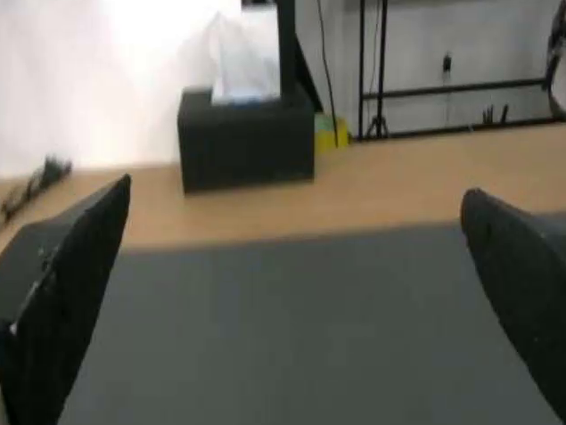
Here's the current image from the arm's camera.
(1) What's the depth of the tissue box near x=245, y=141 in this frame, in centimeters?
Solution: Approximately 63.4 cm.
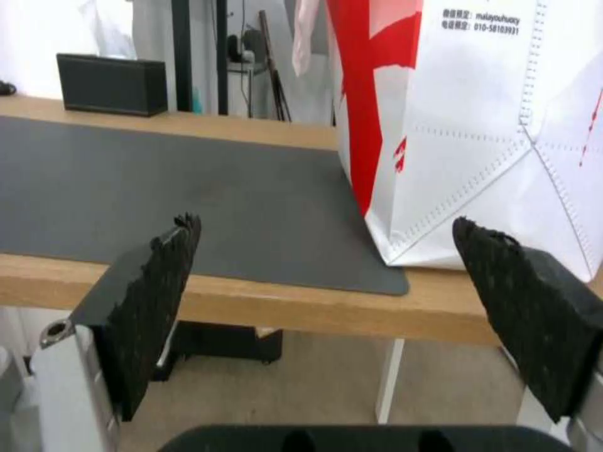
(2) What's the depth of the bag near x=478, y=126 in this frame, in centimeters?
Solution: Approximately 24.7 cm.
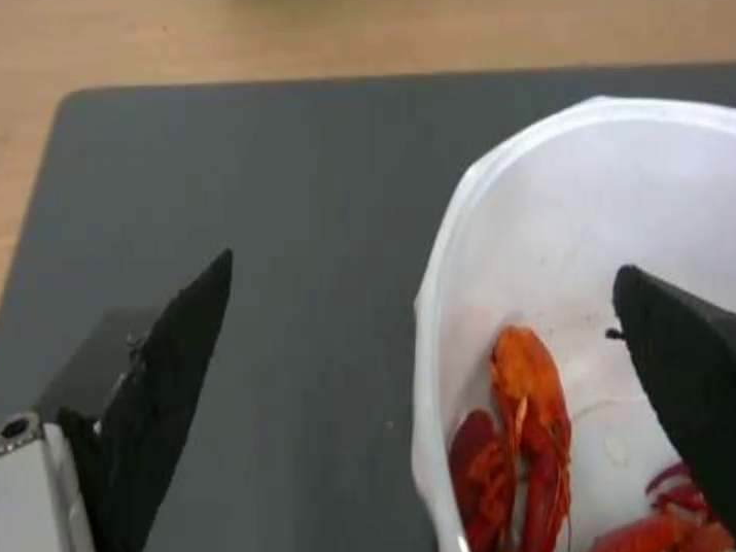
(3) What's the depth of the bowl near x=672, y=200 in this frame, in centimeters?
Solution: Approximately 22.1 cm.
